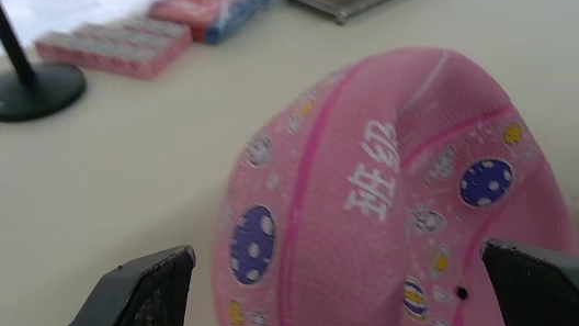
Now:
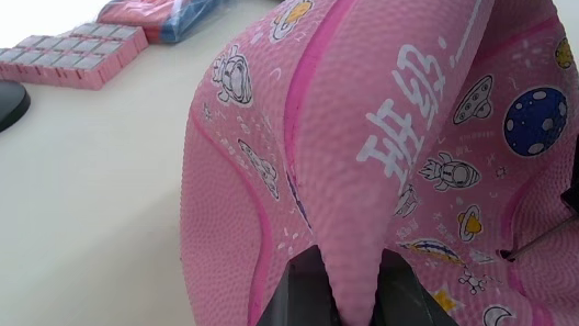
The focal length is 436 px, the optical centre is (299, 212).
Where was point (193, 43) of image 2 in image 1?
[234, 46]
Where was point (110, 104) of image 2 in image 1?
[160, 96]
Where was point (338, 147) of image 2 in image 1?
moved
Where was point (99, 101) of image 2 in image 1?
[150, 91]
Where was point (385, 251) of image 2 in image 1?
on the gripper
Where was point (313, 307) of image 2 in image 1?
on the gripper
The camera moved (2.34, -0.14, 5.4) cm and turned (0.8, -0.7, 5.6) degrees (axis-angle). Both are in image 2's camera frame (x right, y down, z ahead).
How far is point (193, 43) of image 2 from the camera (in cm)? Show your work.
In image 1: (234, 46)
Lens distortion: small
With the camera's turn undone = (234, 46) rotated by (-0.8, 0.7, -5.6) degrees = (224, 60)
Shift in x = 224 − 193 = 31 px
Pixels from centre = 224 − 299 = -75 px
Depth = (focal length × move right − pixels from centre × move ahead) ÷ shift = (436 × 2.34 − (-75) × 5.4) ÷ 31 = (1020.24 − (-405)) ÷ 31 = 1425.24 ÷ 31 = 46.0 cm
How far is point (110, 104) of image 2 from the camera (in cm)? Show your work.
In image 1: (160, 96)
Lens distortion: small
With the camera's turn undone = (160, 96) rotated by (-0.8, 0.7, -5.6) degrees = (156, 117)
Shift in x = 156 − 110 = 46 px
Pixels from centre = 156 − 299 = -143 px
Depth = (focal length × move right − pixels from centre × move ahead) ÷ shift = (436 × 2.34 − (-143) × 5.4) ÷ 46 = (1020.24 − (-772.2)) ÷ 46 = 1792.44 ÷ 46 = 39.0 cm
